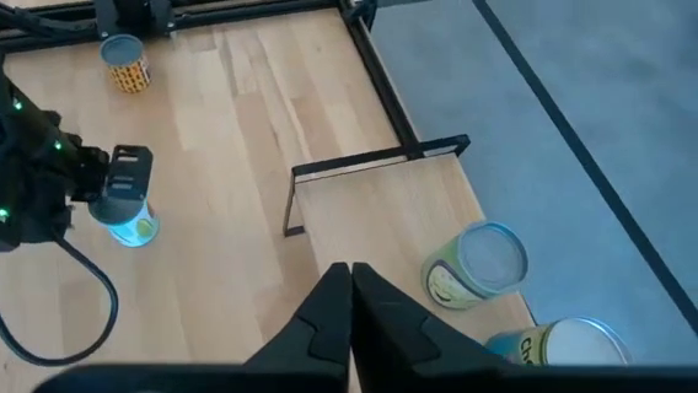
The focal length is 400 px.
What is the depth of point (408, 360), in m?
0.06
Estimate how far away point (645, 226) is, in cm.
162.5
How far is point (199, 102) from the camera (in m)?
0.64
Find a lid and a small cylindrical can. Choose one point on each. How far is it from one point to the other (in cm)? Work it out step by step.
Lid: at (492, 252), depth ≈ 33.4 cm
Small cylindrical can: at (123, 55), depth ≈ 60.0 cm
Difference in the image plane ≈ 51.2 cm
Depth difference = 60.0 - 33.4 = 26.6 cm
Distance = √(difference in the image plane² + depth difference²) = √(51.2² + 26.6²) = 57.7 cm
